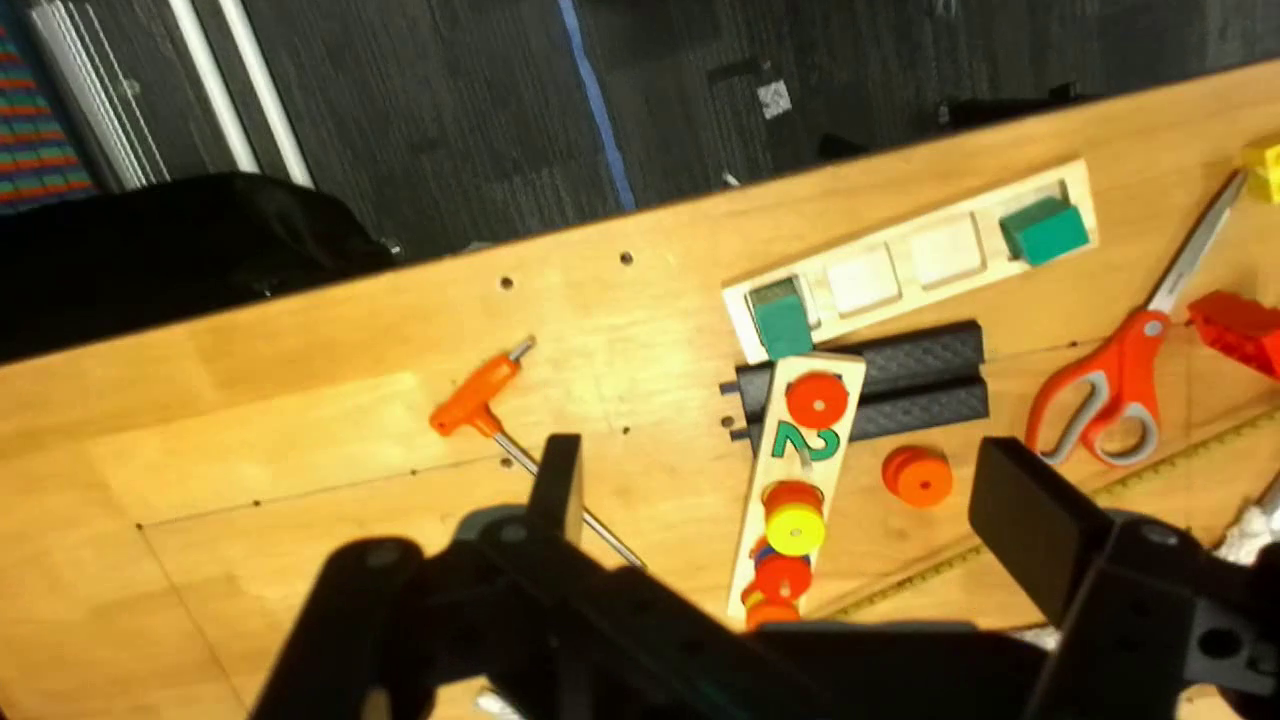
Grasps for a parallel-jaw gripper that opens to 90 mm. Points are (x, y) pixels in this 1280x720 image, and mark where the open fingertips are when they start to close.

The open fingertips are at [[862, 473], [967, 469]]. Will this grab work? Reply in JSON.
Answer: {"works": true}

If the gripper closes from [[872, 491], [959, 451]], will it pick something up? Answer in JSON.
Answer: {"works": true}

